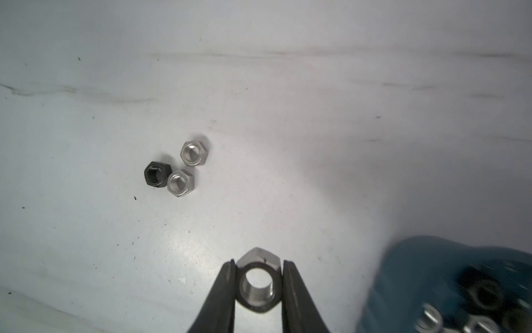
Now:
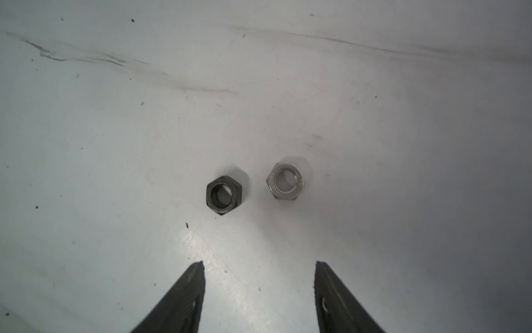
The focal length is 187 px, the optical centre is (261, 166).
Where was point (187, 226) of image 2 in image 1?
[135, 198]
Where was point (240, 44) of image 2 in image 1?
[156, 66]
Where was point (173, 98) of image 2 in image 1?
[114, 111]
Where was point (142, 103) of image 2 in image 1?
[93, 118]
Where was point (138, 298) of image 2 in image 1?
[107, 256]
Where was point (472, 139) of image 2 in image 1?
[308, 106]
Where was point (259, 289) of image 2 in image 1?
[188, 231]
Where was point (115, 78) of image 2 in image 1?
[71, 103]
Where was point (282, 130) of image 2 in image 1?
[190, 120]
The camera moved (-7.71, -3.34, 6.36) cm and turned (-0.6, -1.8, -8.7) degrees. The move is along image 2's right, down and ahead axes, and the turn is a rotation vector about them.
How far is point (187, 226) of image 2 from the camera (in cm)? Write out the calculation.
In image 1: (135, 198)
Lens distortion: small
Corrected for the turn = (135, 198) rotated by (0.6, 1.8, 8.7) degrees = (140, 177)
Parallax in y = 177 − 226 = -49 px
Pixels from centre = 177 − 166 = 11 px
Depth = (focal length × move down − pixels from centre × move ahead) ÷ parallax = (187 × (-3.34) − 11 × 6.36) ÷ (-49) = (-624.58 − 69.96) ÷ (-49) = -694.54 ÷ (-49) = 14.2 cm
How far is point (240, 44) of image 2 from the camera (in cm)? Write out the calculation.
In image 1: (156, 66)
Lens distortion: small, but non-square pixels can throw off triangulation
Depth by eye ≈ 14.7 cm
